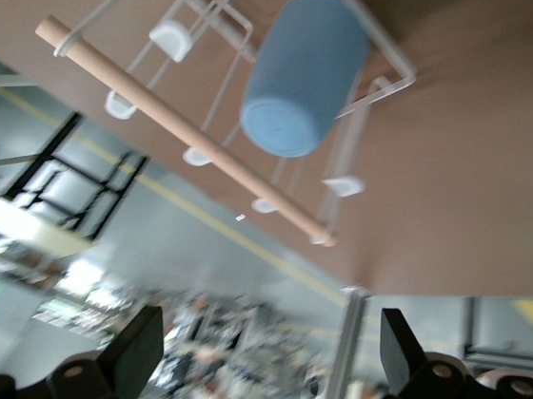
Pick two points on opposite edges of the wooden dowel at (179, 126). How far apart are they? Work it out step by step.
Actual span ≈ 25.7 cm
Edges: (40, 22), (335, 243)
Span in the image = √((335 − 40)² + (243 − 22)²) = 369 px
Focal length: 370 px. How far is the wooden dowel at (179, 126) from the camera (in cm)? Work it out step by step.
Depth = focal length × actual span ÷ span in the image = 370 × 25.7 ÷ 369 = 25.8 cm
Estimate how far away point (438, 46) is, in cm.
32.4
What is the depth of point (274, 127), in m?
0.239
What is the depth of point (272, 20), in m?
0.355
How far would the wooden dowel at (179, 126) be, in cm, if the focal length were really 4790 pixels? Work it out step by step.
Depth = focal length × actual span ÷ span in the image = 4790 × 25.7 ÷ 369 = 333.6 cm
